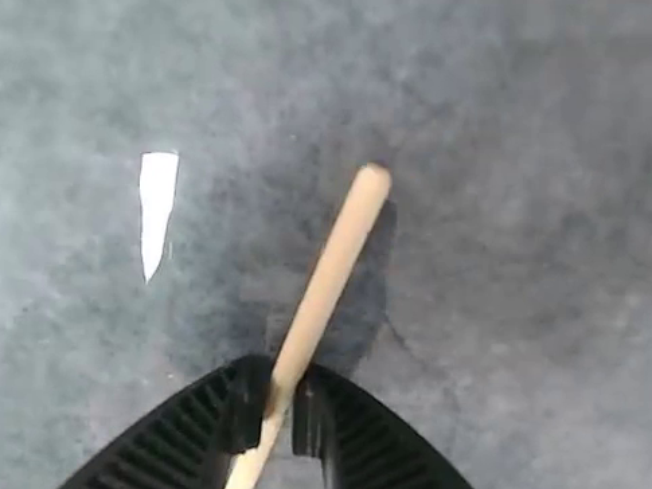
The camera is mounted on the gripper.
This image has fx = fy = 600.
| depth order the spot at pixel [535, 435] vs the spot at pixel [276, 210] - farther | The spot at pixel [535, 435]. |
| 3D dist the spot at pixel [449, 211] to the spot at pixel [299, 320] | 33 mm. |
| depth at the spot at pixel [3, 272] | 108 mm. |
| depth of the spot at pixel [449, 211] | 105 mm. |
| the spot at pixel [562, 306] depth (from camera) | 114 mm. |
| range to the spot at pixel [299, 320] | 111 mm. |
